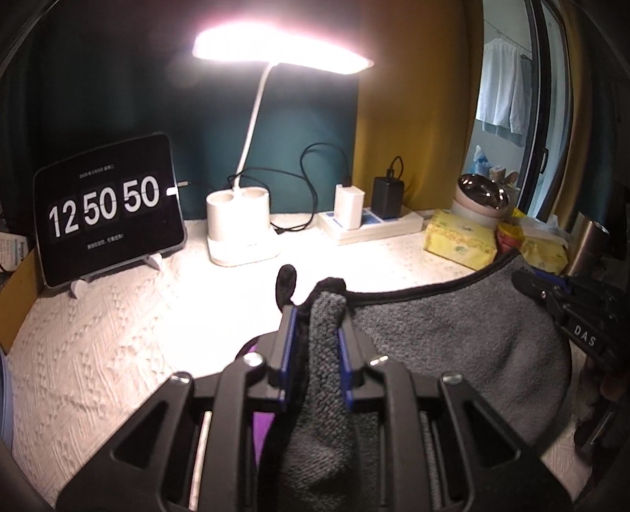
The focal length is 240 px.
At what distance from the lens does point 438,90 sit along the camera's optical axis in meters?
0.31

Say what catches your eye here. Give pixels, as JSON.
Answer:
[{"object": "towel", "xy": [453, 339]}]

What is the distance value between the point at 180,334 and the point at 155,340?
0.03 metres

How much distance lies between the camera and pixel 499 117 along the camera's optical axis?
1.13 metres

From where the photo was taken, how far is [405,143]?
1.280 ft

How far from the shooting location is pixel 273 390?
7.0 centimetres

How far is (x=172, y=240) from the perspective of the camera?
0.30 metres

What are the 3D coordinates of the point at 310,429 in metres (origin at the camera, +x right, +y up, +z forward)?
(-0.001, -0.075, 0.083)

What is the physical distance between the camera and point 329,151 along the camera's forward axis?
1.214 ft

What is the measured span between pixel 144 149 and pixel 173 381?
1.138 ft

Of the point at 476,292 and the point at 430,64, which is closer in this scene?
the point at 476,292

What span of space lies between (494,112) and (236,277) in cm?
197.8

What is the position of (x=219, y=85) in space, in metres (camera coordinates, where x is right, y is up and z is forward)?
(-0.137, 0.246, 0.268)

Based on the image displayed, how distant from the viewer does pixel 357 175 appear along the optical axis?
431 mm

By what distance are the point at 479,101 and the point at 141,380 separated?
7.291 ft

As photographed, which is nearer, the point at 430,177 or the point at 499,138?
the point at 430,177

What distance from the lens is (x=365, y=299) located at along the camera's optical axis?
13.6cm

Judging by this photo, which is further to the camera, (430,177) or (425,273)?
(430,177)
